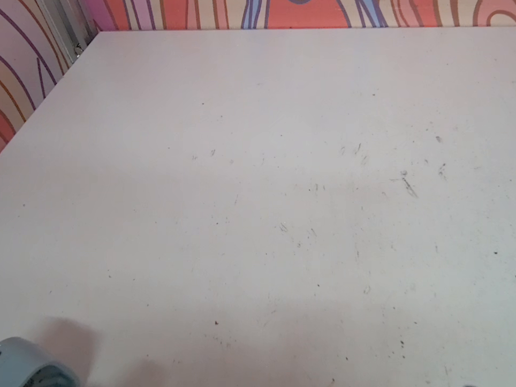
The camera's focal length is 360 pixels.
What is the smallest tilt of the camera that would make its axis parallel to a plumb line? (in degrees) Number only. 43
